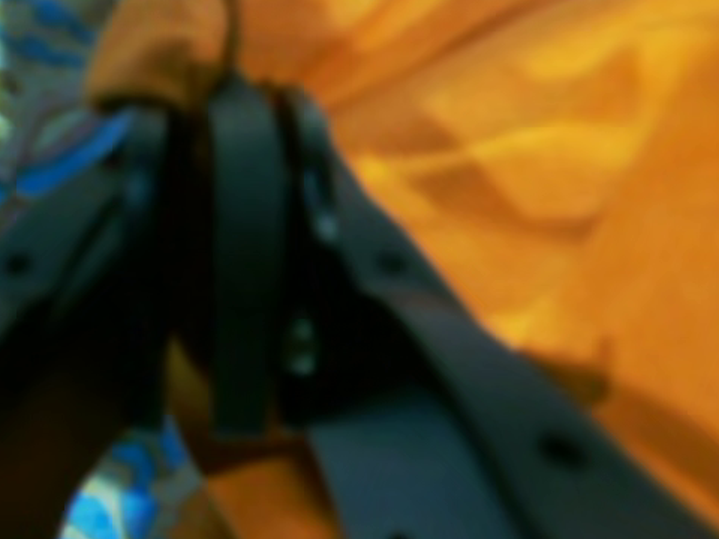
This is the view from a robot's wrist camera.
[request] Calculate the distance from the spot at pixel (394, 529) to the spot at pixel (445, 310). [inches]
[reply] about 0.9 inches
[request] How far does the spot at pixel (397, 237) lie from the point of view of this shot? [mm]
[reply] about 97 millimetres
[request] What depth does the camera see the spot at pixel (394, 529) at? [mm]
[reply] about 89 millimetres
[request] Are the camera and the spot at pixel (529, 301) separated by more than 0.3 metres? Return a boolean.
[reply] false
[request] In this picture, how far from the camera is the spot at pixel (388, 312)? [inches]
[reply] about 3.4 inches
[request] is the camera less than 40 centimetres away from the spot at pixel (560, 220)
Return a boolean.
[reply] true
